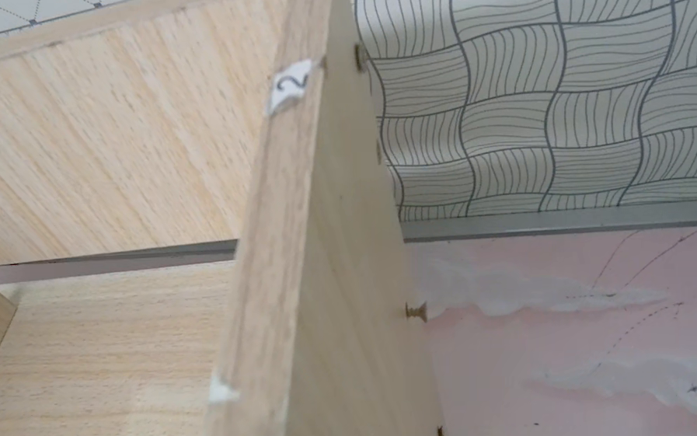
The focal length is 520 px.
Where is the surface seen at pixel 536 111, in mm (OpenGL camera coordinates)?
(151, 79, -454)

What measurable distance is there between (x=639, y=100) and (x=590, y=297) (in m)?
0.149

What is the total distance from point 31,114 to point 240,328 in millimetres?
123

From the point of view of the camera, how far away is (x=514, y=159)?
0.492m

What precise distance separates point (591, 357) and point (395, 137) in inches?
9.23

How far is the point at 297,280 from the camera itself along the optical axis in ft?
0.258

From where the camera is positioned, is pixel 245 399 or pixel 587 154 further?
pixel 587 154

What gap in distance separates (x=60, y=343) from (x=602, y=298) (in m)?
0.409

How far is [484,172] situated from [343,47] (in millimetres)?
402

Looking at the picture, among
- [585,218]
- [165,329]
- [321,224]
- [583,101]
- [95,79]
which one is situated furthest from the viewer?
[585,218]

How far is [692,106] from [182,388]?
0.432 m

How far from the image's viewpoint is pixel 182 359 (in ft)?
0.682

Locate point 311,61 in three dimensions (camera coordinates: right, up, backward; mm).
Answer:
(-8, 29, -107)

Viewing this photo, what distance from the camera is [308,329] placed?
0.078m

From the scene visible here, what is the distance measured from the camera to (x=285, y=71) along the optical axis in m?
0.106

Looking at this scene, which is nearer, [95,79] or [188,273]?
[95,79]

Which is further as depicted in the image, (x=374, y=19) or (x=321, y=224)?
(x=374, y=19)

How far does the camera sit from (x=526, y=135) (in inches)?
18.60

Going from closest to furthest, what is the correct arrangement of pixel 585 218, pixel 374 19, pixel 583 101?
pixel 374 19
pixel 583 101
pixel 585 218

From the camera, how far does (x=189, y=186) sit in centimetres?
17.5

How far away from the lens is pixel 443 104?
17.97 inches

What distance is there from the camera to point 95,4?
1.376 feet

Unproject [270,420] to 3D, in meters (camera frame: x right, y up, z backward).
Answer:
(-0.010, -0.024, -0.065)
